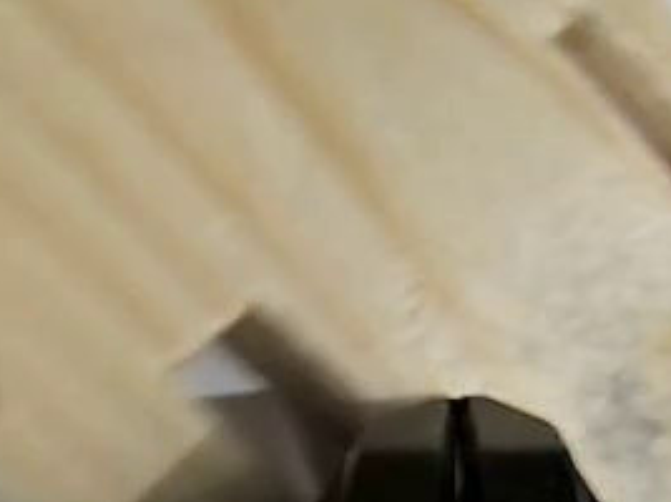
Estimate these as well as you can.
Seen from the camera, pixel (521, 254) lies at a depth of 4.6 in.
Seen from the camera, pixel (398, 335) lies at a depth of 4.1 in.
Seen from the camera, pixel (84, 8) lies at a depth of 4.3 in.
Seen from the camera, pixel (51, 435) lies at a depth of 3.4 in.
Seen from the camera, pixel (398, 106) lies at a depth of 4.7 in.
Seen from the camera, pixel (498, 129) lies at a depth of 4.9 in.
